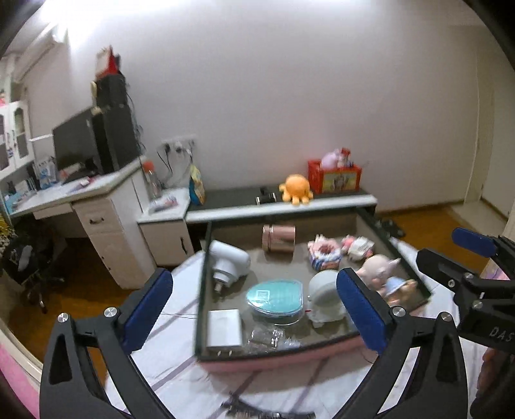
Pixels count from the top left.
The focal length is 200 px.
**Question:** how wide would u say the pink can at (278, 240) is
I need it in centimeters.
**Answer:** Approx. 5.2 centimeters

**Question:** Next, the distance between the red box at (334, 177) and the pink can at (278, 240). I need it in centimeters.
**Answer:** Approx. 99.7 centimeters

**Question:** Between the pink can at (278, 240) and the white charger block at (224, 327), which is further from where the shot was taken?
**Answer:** The pink can

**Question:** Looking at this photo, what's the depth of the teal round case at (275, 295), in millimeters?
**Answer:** Approx. 220 millimeters

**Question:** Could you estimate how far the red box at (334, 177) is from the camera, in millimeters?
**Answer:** Approx. 1147 millimeters

